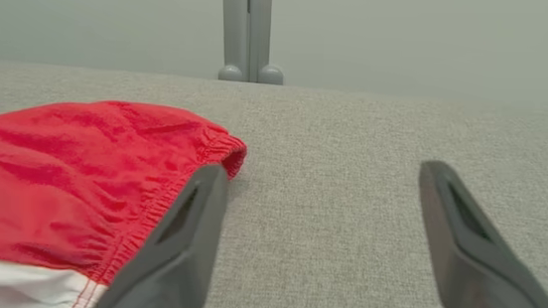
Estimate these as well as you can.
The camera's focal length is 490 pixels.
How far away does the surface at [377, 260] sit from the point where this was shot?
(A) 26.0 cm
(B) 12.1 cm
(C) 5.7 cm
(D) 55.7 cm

A

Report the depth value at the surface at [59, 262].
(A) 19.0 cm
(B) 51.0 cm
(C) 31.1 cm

A

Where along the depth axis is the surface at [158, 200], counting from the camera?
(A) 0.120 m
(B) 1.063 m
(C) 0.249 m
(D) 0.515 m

C

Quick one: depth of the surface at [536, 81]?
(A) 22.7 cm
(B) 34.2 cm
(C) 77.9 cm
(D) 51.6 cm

C

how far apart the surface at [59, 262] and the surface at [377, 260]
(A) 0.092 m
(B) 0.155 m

B

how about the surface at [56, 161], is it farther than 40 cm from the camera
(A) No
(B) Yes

A

